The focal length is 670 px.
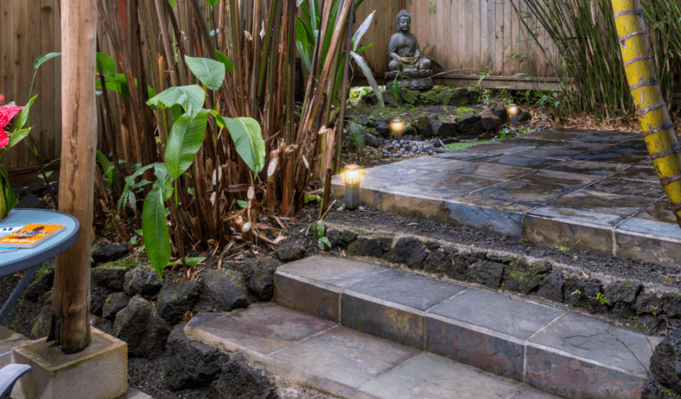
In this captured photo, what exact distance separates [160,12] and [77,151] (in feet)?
3.04

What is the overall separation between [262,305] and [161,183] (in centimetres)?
64

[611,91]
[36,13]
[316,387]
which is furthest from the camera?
[611,91]

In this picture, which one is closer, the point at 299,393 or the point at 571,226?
the point at 299,393

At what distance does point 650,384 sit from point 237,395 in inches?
48.7

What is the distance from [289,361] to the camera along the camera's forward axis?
2168mm

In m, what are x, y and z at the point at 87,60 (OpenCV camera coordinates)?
(-0.78, -0.43, 2.02)

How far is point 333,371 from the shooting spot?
210 centimetres

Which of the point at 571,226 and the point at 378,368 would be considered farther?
the point at 571,226

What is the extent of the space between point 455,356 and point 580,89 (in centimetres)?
383

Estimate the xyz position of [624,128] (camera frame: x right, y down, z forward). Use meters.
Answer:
(2.15, -0.54, 5.16)

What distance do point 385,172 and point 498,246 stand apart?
43.8 inches

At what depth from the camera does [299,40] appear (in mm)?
3451

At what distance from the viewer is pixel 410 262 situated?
9.11 feet

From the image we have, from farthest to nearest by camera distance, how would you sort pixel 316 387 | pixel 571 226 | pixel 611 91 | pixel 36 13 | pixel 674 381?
pixel 611 91, pixel 36 13, pixel 571 226, pixel 316 387, pixel 674 381

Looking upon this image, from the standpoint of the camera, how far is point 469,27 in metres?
6.93

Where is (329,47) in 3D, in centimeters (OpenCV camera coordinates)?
(-5, -73, 321)

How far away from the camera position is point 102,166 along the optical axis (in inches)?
135

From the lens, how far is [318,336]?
2406mm

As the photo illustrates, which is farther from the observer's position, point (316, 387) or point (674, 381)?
point (316, 387)

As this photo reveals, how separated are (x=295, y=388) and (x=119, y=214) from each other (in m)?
1.58

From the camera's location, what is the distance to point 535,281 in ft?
7.99

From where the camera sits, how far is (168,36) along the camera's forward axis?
9.20 feet
